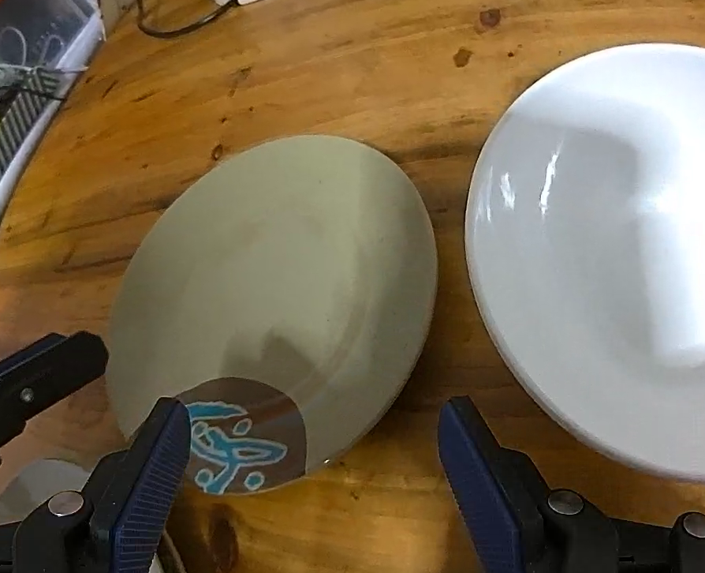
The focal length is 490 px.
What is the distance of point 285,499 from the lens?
0.158m

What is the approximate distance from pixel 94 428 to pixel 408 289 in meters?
0.169

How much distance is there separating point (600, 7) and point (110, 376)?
0.981 ft

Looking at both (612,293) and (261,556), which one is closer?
(612,293)

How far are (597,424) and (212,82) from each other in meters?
0.309

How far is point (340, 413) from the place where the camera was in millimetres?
147

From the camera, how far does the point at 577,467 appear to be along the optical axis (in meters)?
0.127

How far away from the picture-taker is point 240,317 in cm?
19.0

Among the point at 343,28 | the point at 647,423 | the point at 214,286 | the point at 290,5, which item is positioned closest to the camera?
the point at 647,423

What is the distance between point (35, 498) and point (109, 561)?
0.521ft

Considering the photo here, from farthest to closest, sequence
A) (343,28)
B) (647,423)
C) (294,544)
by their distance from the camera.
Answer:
1. (343,28)
2. (294,544)
3. (647,423)

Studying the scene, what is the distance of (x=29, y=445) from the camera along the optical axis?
0.223m

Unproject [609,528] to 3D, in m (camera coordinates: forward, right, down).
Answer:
(0.069, 0.046, 0.042)

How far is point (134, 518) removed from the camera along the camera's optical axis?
0.073 metres

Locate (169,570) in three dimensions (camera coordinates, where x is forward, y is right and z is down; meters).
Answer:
(0.143, -0.063, 0.103)

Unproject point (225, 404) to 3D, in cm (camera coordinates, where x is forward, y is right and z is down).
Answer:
(17.1, -4.6, 4.4)

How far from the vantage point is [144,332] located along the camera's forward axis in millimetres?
200

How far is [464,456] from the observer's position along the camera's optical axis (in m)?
0.099

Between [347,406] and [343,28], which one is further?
[343,28]

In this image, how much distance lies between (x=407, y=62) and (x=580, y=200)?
0.485 ft

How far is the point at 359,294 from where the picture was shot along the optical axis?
0.169 meters

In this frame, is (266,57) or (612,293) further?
(266,57)

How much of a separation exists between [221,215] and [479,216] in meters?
0.139
